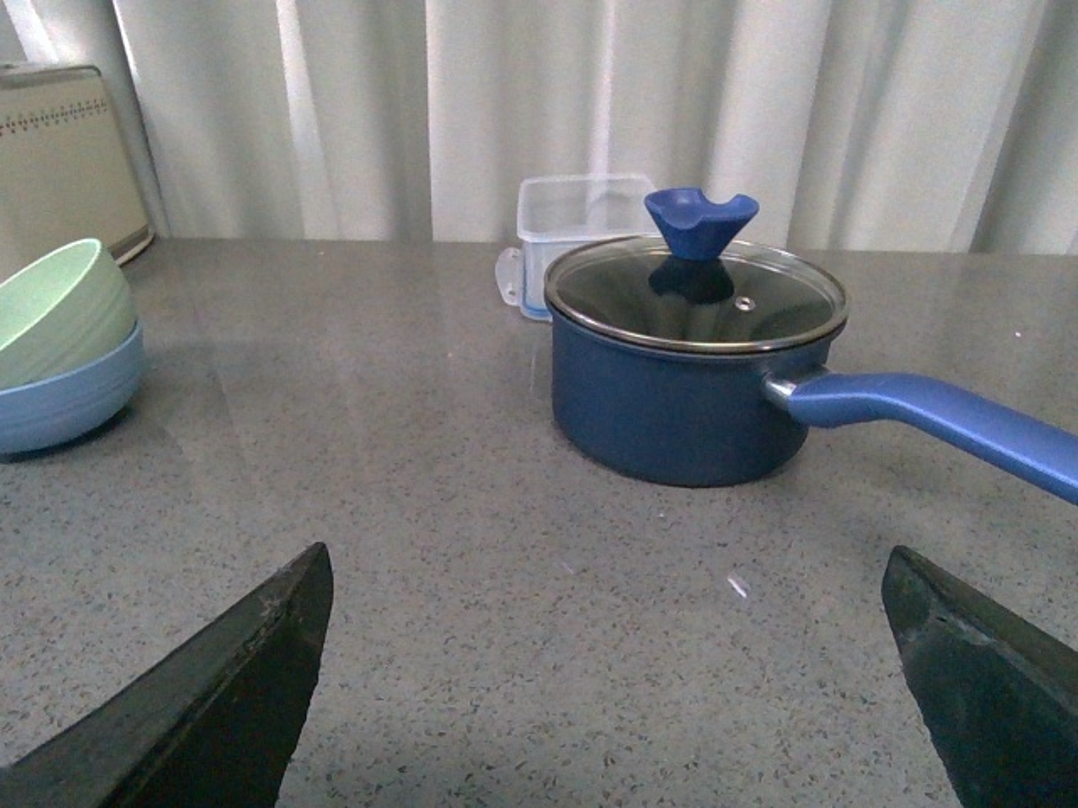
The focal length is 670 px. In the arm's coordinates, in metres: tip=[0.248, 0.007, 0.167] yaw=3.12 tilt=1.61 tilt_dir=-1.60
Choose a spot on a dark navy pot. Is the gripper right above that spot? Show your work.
Dark navy pot: pixel (701, 379)
Spot straight below the gripper: below the picture
Offset right in the picture ~ 0.066 m
Offset up in the picture ~ 0.210 m
Picture right, in the arm's axes = (cos(yaw), sin(yaw)) = (cos(3.12), sin(3.12)) = (-1.000, 0.022)
Picture up, in the arm's axes = (-sin(yaw), cos(yaw)) = (-0.022, -1.000)
Move = offset right * picture right + offset up * picture up = 0.066 * (-1.000, 0.022) + 0.210 * (-0.022, -1.000) = (-0.071, -0.209) m
Target = tip + move = (0.248, 0.007) + (-0.071, -0.209) = (0.177, -0.202) m
Length of the move = sqrt((-0.071)**2 + (-0.209)**2) = 0.221 m
Lined up (within 0.02 m)? 0.221 >= 0.02, so no
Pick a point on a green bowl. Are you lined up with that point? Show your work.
Green bowl: pixel (63, 312)
Spot straight below the gripper: below the picture
Offset right in the picture ~ -0.259 m
Offset up in the picture ~ 0.253 m
Picture right, in the arm's axes = (cos(yaw), sin(yaw)) = (cos(3.12), sin(3.12)) = (-1.000, 0.022)
Picture up, in the arm's axes = (-sin(yaw), cos(yaw)) = (-0.022, -1.000)
Move = offset right * picture right + offset up * picture up = -0.259 * (-1.000, 0.022) + 0.253 * (-0.022, -1.000) = (0.253, -0.259) m
Target = tip + move = (0.248, 0.007) + (0.253, -0.259) = (0.501, -0.252) m
Length of the move = sqrt(0.253**2 + (-0.259)**2) = 0.362 m
Lined up (within 0.02 m)? 0.362 >= 0.02, so no
